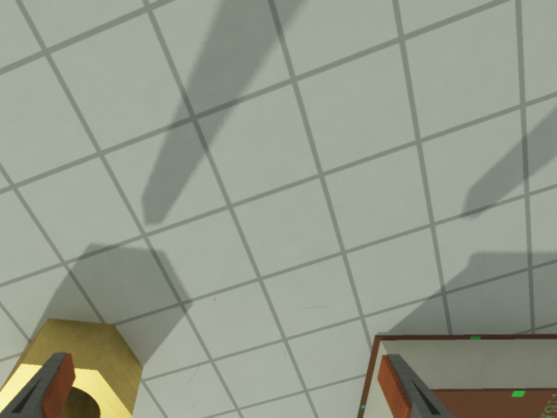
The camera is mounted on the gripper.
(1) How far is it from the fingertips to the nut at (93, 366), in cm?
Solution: It measures 4.2 cm.
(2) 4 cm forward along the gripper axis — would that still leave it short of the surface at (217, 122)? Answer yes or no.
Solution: No
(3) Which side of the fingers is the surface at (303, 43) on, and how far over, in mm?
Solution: Just about 19 mm right.
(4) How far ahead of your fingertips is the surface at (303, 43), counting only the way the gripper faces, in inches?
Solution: 0.9 in from the fingertips.
